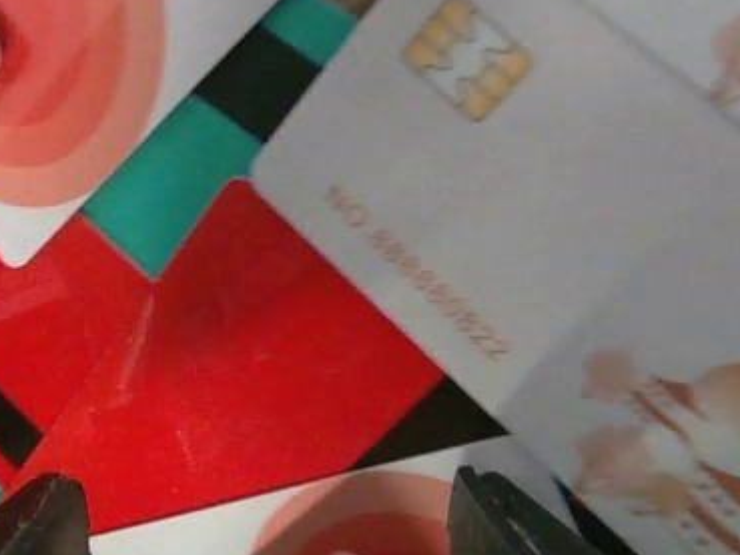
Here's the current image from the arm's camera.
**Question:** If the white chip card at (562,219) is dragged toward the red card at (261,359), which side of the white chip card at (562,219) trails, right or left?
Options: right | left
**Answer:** right

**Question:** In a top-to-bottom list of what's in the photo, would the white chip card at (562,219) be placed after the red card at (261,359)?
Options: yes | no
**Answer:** no

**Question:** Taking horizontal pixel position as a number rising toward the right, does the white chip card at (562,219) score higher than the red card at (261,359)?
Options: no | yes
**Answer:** yes

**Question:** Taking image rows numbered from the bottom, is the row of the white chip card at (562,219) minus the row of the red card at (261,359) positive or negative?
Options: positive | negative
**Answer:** positive

